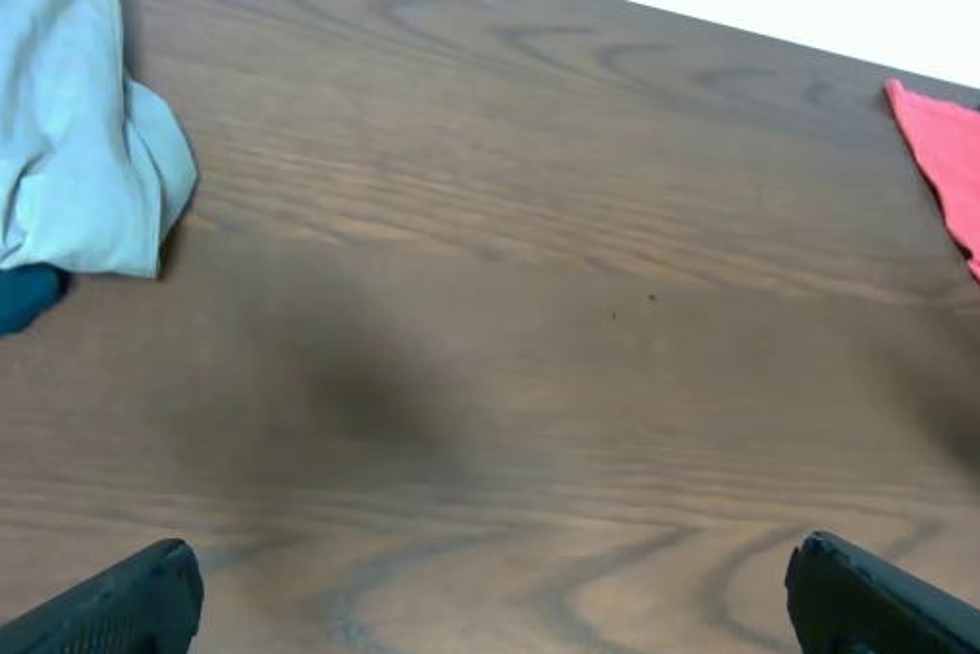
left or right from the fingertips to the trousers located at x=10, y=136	left
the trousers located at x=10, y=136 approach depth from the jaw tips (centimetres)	24
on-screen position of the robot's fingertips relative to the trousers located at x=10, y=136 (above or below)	below
